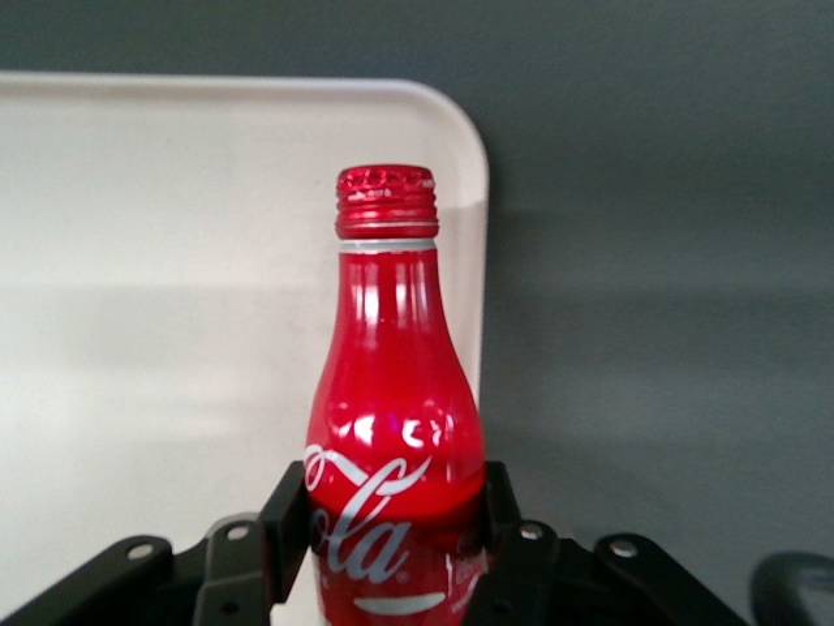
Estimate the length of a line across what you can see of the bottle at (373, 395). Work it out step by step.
Real size ≈ 4.1 cm
Edge pixels: (316, 396), (471, 394)
Size in pixels = sqrt((471 - 316)^2 + (396 - 394)^2) = 155 px
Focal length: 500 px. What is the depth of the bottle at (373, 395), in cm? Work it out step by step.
Distance = focal length * real size / size in pixels = 500 * 4.1 / 155 = 13.2 cm
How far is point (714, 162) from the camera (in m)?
0.194
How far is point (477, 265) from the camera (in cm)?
19.8
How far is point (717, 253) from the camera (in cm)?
19.8
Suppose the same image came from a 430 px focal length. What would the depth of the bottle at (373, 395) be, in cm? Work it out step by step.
Distance = focal length * real size / size in pixels = 430 * 4.1 / 155 = 11.4 cm
